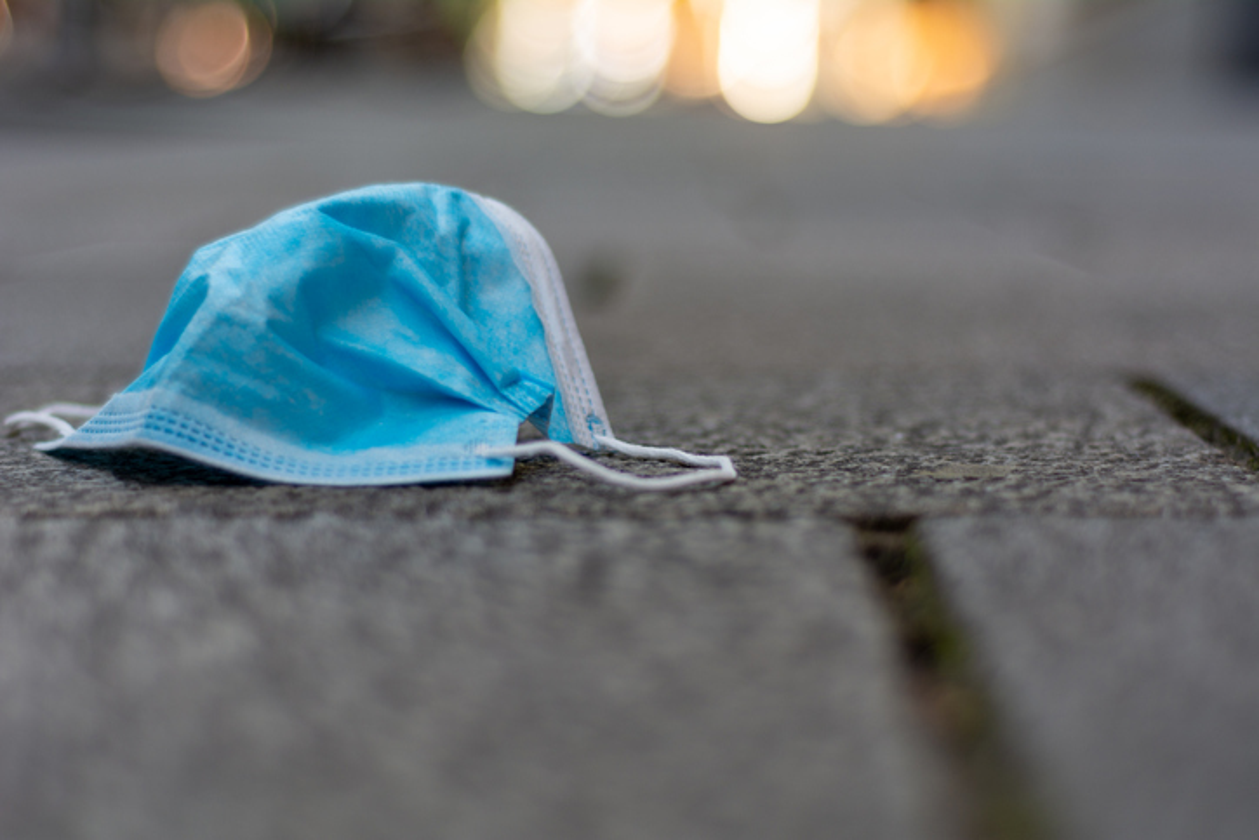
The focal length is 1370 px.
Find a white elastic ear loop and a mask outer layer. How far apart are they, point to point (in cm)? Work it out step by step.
White elastic ear loop: pixel (628, 449), depth ≈ 44.9 cm
Mask outer layer: pixel (362, 346), depth ≈ 44.8 cm
Difference in the image plane ≈ 9.4 cm
Depth difference = 44.9 − 44.8 = 0.1 cm
Straight-line distance = √(difference in the image plane² + depth difference²) = √(9.4² + 0.1²) = 9.4 cm
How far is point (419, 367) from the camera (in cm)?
44.9
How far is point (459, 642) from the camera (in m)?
0.330
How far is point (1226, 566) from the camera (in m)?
0.354
